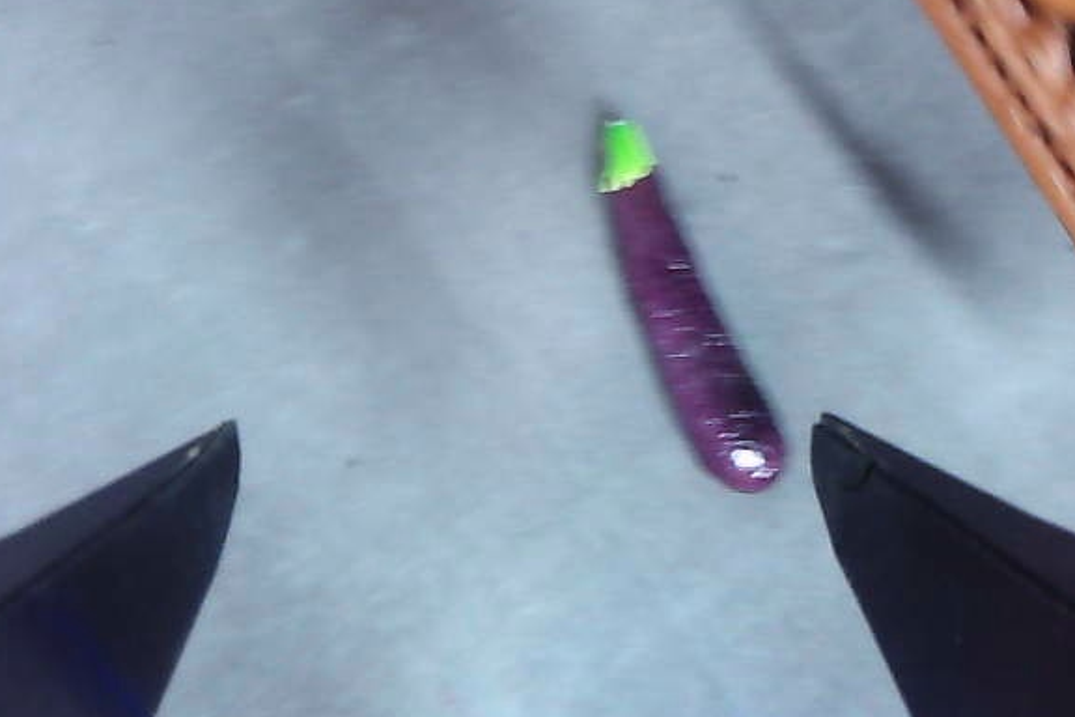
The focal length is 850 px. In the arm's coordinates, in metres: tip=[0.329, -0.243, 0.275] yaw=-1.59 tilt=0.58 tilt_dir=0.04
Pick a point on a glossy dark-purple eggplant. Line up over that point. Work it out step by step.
Glossy dark-purple eggplant: pixel (689, 323)
Where the gripper would land: (552, 458)
Offset right in the picture ≈ 0.060 m
Offset up in the picture ≈ 0.056 m
Picture right, in the arm's axes = (cos(yaw), sin(yaw)) = (cos(-1.59), sin(-1.59)) = (-0.019, -1.000)
Picture up, in the arm's axes = (-sin(yaw), cos(yaw)) = (1.000, -0.019)
Move = offset right × picture right + offset up × picture up = 0.060 × (-0.019, -1.000) + 0.056 × (1.000, -0.019) = (0.055, -0.061) m
Goal = tip + move = (0.329, -0.243) + (0.055, -0.061) = (0.384, -0.304) m
Distance to move = √(0.055² + (-0.061)²) = 0.082 m
Lined up before the move (within 0.02 m)? 0.082 ≥ 0.02, so no
